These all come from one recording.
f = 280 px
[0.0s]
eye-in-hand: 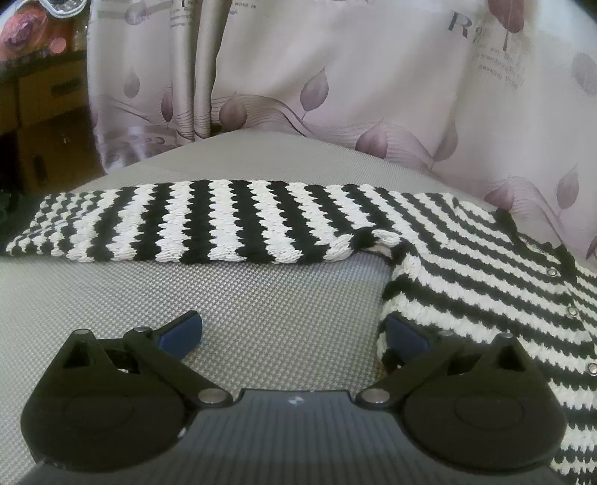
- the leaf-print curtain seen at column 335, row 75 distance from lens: 42.0 cm
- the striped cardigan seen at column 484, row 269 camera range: 22.8 cm
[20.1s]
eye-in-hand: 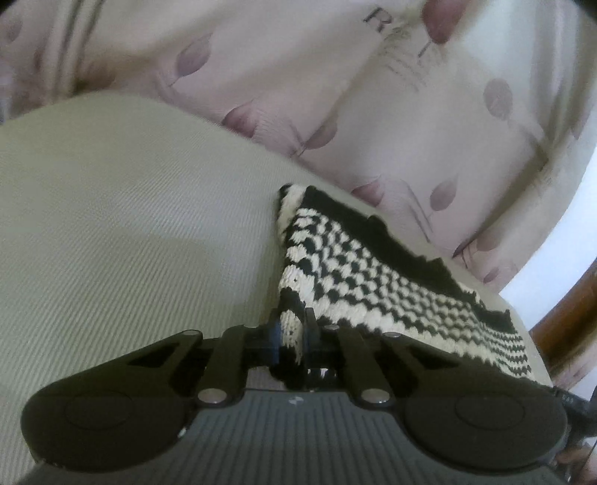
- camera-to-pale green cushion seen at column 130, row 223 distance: 17.1 cm
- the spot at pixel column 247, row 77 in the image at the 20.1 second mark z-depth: 36.9 cm
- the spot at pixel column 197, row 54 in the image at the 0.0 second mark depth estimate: 41.1 cm
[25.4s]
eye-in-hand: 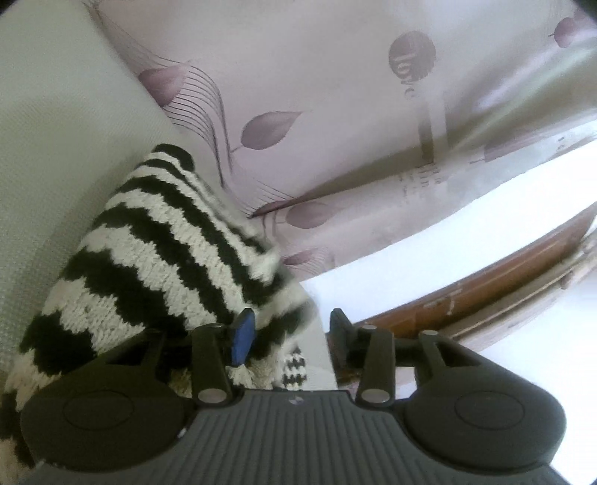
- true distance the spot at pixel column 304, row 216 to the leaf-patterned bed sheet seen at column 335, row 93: 20.1 cm
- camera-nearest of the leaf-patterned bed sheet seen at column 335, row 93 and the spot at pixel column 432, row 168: the leaf-patterned bed sheet seen at column 335, row 93
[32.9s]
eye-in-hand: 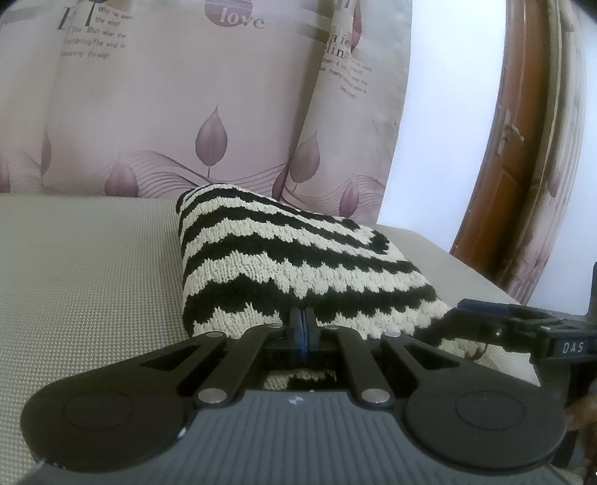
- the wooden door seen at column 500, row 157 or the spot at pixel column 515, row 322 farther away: the wooden door seen at column 500, row 157
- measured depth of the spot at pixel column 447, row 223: 76.4 cm
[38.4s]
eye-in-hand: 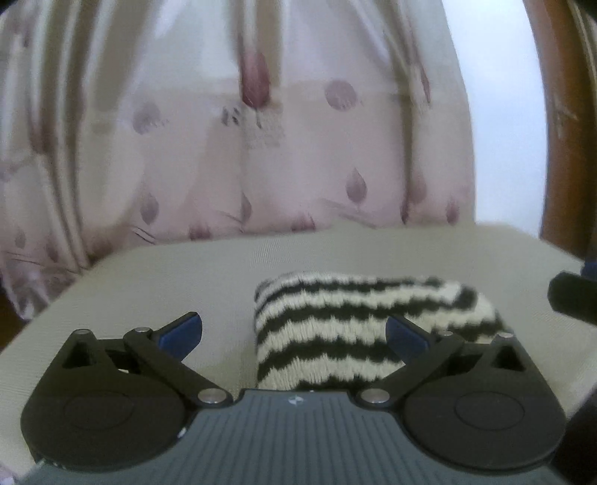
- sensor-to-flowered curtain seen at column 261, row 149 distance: 56.0 cm
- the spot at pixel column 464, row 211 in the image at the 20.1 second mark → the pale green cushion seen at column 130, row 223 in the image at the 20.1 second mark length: 56.6 cm
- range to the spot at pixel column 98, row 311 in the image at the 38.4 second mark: 33.7 cm
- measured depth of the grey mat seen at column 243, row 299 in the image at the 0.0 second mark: 17.7 cm
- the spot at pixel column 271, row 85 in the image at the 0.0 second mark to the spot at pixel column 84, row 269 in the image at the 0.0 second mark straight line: 44.6 cm
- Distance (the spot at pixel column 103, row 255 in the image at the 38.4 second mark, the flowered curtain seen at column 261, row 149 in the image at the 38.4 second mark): 48.4 cm
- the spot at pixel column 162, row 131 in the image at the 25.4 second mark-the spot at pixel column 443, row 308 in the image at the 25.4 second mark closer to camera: the spot at pixel column 162, row 131 in the image at the 25.4 second mark
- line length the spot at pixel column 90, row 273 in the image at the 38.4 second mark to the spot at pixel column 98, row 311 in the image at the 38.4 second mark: 20.3 cm
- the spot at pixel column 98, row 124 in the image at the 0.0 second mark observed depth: 58.7 cm
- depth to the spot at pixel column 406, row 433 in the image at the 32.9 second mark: 4.5 cm
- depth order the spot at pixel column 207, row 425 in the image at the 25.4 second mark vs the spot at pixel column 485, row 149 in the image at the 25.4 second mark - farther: the spot at pixel column 485, row 149 in the image at the 25.4 second mark
